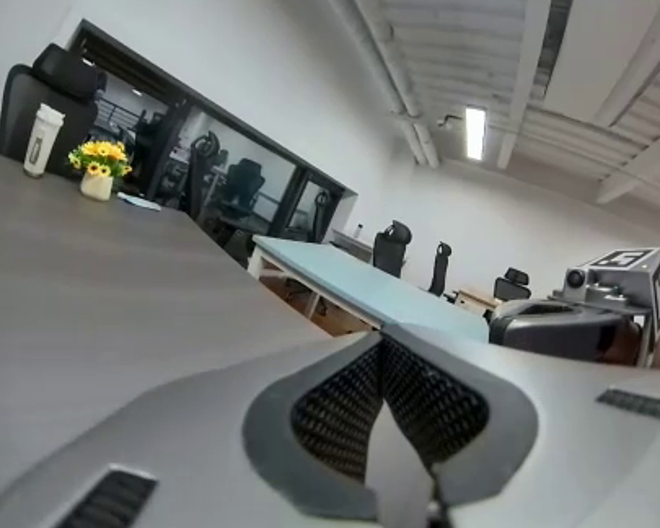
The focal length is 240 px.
**Question:** Depth of pixel [473, 26] from the viewer, in meters? A rough figure will do.
**Answer:** About 1.2 meters

**Question:** Can you measure pixel [492, 245] to pixel [321, 88], in meters? A rough figure will do.
**Answer:** About 3.1 meters

**Question:** Determine whether pixel [303, 211] is positioned farther from the camera than pixel [250, 328]. Write 1 for yes and 0 for no.
**Answer:** 1

**Question:** Compared with pixel [528, 46], is pixel [492, 245] closer to the camera? Write 1 for yes and 0 for no.
**Answer:** 0

**Question:** Give me the depth of pixel [321, 88]. [meters] A rough figure will do.
**Answer:** About 2.1 meters

**Question:** Straight-line distance, pixel [473, 26] to pixel [303, 211], in meters? A rough figure will do.
**Answer:** About 2.8 meters

**Question:** camera to pixel [365, 250] distance pls
[meters] A rough figure will do.
**Answer:** About 3.3 meters

